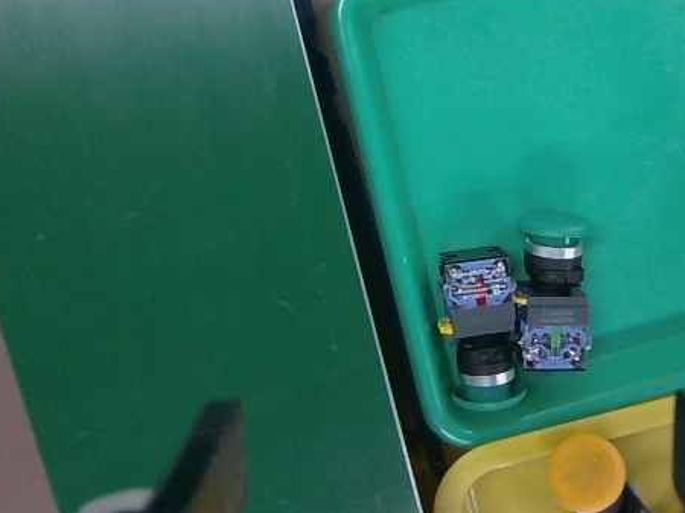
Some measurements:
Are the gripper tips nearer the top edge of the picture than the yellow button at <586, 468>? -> yes
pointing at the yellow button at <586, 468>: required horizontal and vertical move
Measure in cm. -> right 7.8 centimeters and down 11.5 centimeters
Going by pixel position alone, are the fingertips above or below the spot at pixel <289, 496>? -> above
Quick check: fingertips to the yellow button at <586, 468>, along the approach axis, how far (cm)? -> 17.5 centimeters
